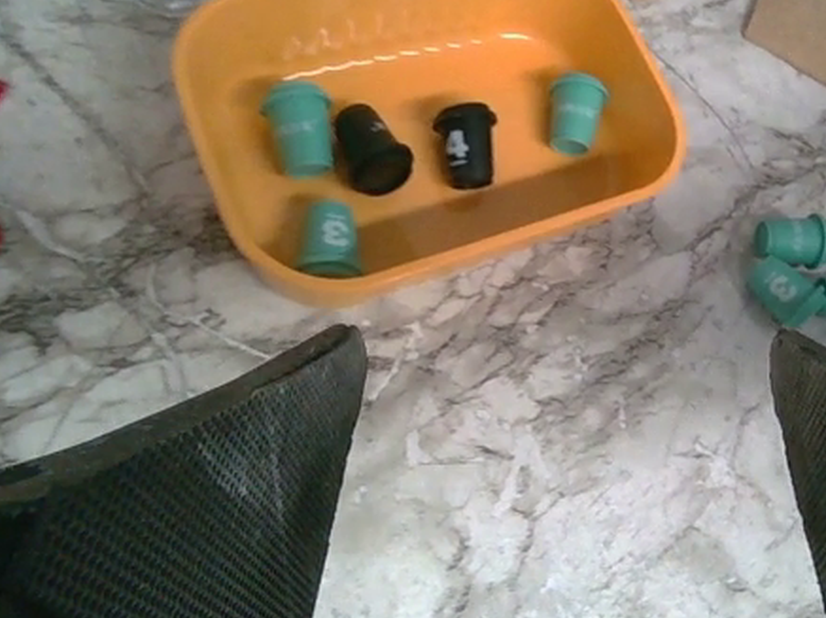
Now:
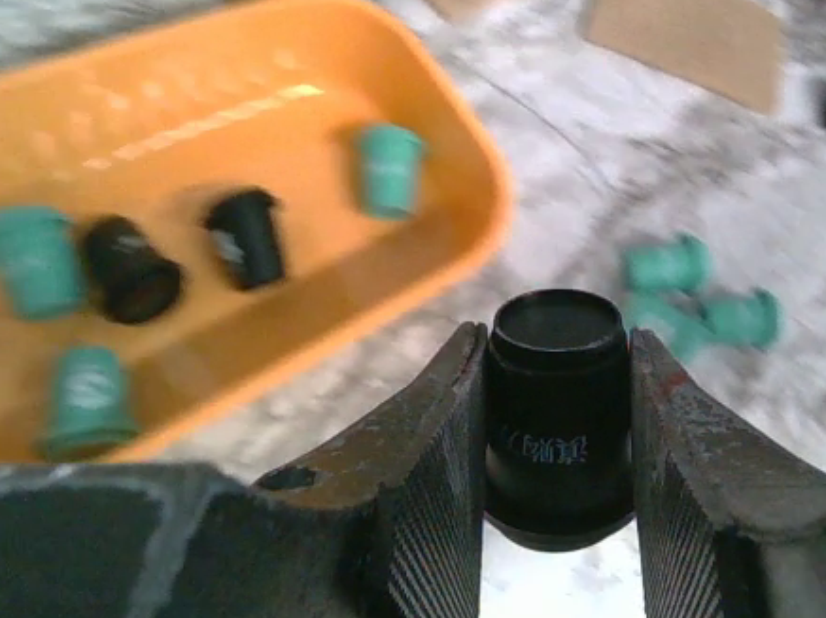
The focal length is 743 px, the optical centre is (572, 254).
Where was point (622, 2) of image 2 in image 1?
[781, 11]
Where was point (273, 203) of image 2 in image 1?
[491, 118]
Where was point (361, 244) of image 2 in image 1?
[544, 169]
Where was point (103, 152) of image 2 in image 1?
[356, 54]
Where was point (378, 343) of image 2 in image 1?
[549, 254]
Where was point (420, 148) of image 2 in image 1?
[605, 98]
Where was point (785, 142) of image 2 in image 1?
out of view
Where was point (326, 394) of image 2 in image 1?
[500, 285]
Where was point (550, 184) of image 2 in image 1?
[702, 154]
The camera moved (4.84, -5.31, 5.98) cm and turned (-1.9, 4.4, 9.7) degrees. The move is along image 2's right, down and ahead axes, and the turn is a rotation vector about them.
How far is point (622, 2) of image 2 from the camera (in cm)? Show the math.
In image 1: (781, 11)
Lens distortion: small
Corrected for the turn = (781, 11) rotated by (1.9, -4.4, -9.7) degrees = (678, -39)
Shift in x = 678 - 622 = 56 px
Pixels from centre = 678 - 572 = 106 px
Depth = (focal length * move right - pixels from centre * move ahead) / shift = (743 * 4.84 - 106 * 5.98) / 56 = (3596.12 - 633.88) / 56 = 2962.24 / 56 = 52.9 cm
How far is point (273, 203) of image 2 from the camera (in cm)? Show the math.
In image 1: (491, 118)
Lens distortion: small
Corrected for the turn = (491, 118) rotated by (1.9, -4.4, -9.7) degrees = (408, 111)
Shift in x = 408 - 273 = 135 px
Pixels from centre = 408 - 572 = -164 px
Depth = (focal length * move right - pixels from centre * move ahead) / shift = (743 * 4.84 - (-164) * 5.98) / 135 = (3596.12 - (-980.72)) / 135 = 4576.84 / 135 = 33.9 cm
